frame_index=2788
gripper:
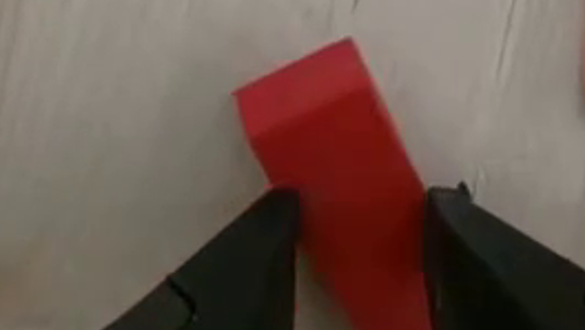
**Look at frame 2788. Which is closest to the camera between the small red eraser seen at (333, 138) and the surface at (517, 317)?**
The surface at (517, 317).

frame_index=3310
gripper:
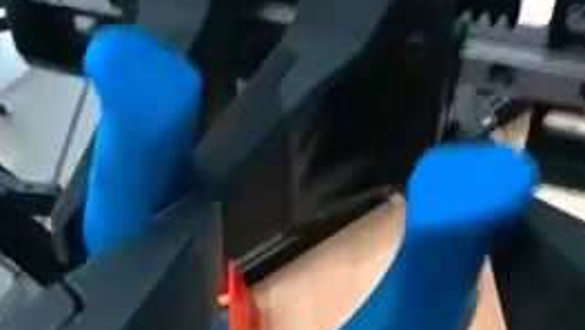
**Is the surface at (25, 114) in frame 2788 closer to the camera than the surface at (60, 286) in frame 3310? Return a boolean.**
False

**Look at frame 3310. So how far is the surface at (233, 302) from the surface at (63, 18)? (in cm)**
46.2 cm.

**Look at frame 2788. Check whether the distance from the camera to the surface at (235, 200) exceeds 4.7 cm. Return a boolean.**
True

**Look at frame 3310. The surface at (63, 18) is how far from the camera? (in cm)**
21.6 cm.

